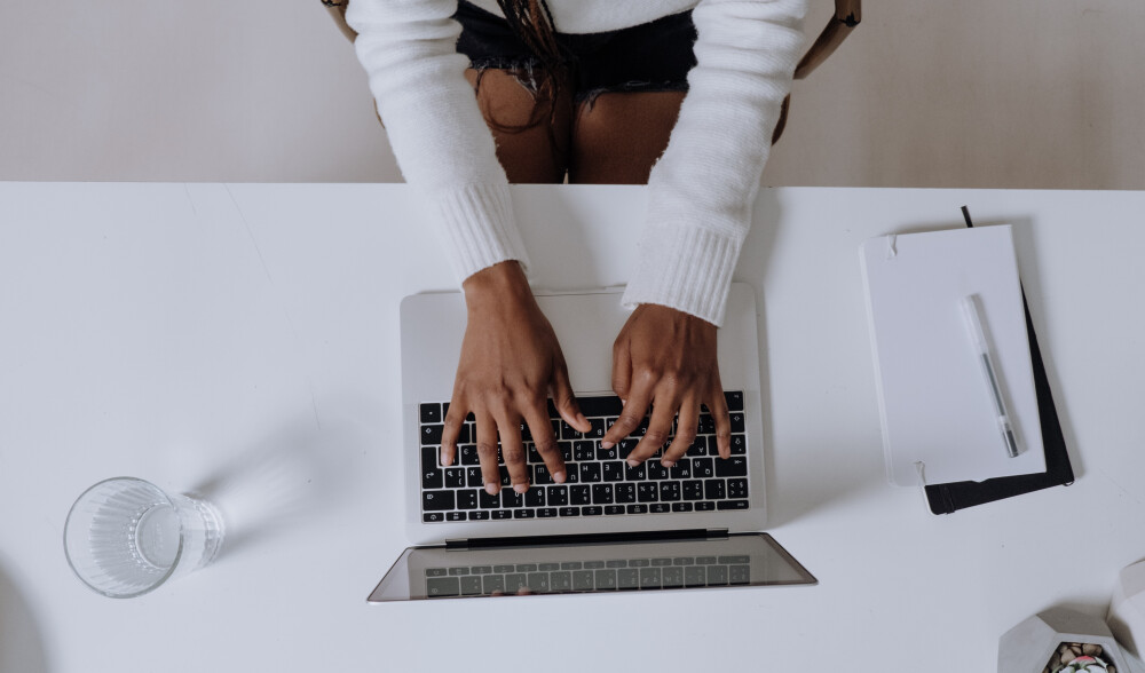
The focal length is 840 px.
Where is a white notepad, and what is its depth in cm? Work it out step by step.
Position in the image: (946, 356)
Edges: (932, 232), (966, 480)
Size in pixels = sqrt((966 - 932)**2 + (480 - 232)**2) = 250 px
Real size ~ 21.2 cm
Depth = focal length * real size / size in pixels = 840 * 21.2 / 250 = 71.2 cm
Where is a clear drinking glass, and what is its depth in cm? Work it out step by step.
Position in the image: (137, 536)
Edges: (64, 541), (222, 530)
Size in pixels = sqrt((222 - 64)**2 + (541 - 530)**2) = 158 px
Real size ~ 12.7 cm
Depth = focal length * real size / size in pixels = 840 * 12.7 / 158 = 67.5 cm
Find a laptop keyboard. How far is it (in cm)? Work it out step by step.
Position in the image: (584, 472)
Edges: (421, 476), (747, 467)
Size in pixels = sqrt((747 - 421)**2 + (476 - 467)**2) = 326 px
Real size ~ 26.9 cm
Depth = focal length * real size / size in pixels = 840 * 26.9 / 326 = 69.3 cm
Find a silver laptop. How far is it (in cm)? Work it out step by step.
Position in the image: (599, 482)
Edges: (407, 461), (764, 492)
Size in pixels = sqrt((764 - 407)**2 + (492 - 461)**2) = 358 px
Real size ~ 29.5 cm
Depth = focal length * real size / size in pixels = 840 * 29.5 / 358 = 69.2 cm
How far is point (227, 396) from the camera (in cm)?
70.4
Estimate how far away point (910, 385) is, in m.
0.71
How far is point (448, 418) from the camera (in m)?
0.69
